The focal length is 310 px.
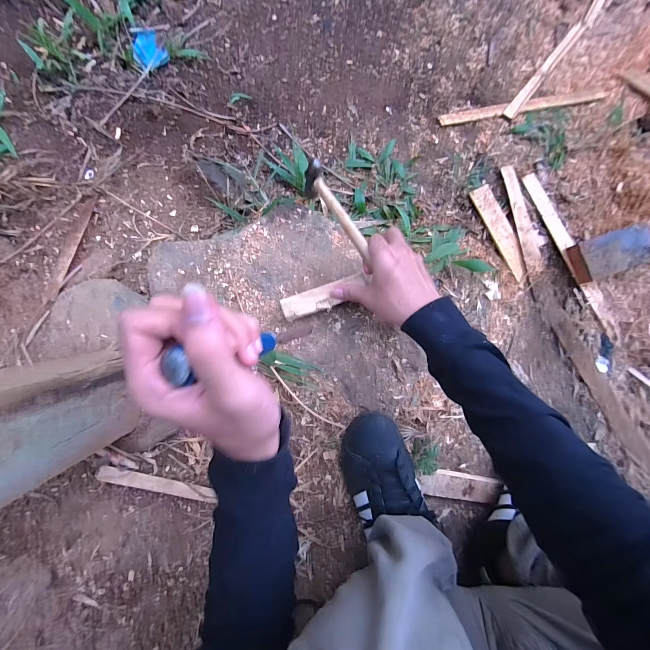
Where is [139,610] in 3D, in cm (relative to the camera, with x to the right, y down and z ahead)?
(-25.8, 39.7, 42.7)

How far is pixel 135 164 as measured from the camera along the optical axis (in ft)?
1.790

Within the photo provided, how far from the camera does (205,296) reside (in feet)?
0.496

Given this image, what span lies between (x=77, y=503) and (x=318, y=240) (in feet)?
1.576

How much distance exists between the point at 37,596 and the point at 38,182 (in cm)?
60.3

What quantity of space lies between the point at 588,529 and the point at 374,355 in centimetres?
28.0

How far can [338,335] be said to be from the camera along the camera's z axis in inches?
17.67

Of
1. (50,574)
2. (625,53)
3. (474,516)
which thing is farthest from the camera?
(625,53)

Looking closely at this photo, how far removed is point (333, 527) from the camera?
0.502 m

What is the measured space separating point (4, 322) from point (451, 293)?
0.729 meters

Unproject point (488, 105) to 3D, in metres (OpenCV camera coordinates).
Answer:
(0.379, -0.509, 0.714)

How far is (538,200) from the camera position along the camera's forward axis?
2.230 feet

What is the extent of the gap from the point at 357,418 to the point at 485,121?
716 millimetres

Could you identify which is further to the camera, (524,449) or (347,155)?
(347,155)

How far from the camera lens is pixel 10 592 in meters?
0.370

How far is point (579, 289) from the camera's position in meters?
0.660

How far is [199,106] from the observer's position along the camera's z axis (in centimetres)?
61.2

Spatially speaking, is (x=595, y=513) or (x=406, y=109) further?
(x=406, y=109)

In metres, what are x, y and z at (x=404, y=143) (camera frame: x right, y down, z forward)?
(0.175, -0.397, 0.674)

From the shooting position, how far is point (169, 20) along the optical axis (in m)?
0.653

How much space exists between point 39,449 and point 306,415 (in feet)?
0.994

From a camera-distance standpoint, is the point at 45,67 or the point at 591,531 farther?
the point at 45,67

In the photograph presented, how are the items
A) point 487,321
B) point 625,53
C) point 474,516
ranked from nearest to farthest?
point 474,516 < point 487,321 < point 625,53
